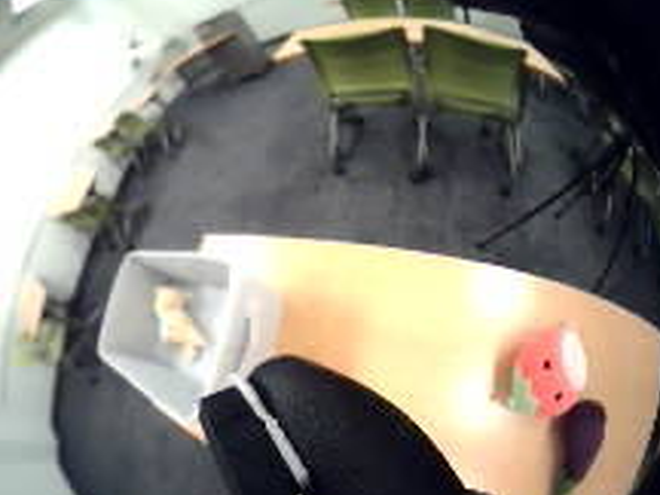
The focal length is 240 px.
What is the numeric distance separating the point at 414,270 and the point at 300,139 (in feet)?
5.05

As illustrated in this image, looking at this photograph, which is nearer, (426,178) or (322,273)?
(322,273)

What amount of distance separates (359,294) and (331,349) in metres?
0.10

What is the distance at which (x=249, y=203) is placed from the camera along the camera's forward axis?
153.5cm

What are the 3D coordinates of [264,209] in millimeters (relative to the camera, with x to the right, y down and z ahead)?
(-404, -252, 1484)

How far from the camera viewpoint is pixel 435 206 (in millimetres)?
1282

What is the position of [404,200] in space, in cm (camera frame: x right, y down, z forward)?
(41.0, -25.4, 132.8)

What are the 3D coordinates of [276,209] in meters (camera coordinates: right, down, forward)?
(-0.321, -0.244, 1.468)

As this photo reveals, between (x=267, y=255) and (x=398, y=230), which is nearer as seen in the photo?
(x=267, y=255)

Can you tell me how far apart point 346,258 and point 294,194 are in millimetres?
1128

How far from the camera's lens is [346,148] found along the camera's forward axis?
155.6cm

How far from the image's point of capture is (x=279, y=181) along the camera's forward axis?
1551 mm

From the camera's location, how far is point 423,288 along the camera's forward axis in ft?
1.29

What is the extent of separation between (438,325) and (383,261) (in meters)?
0.14

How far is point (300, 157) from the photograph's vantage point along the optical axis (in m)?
1.60

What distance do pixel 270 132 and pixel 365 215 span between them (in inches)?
41.97

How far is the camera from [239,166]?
1.71m

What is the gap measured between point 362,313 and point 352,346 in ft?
0.18

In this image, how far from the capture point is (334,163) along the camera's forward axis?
1447 millimetres

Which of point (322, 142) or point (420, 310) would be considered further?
point (322, 142)

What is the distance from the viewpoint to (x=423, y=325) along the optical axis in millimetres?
370
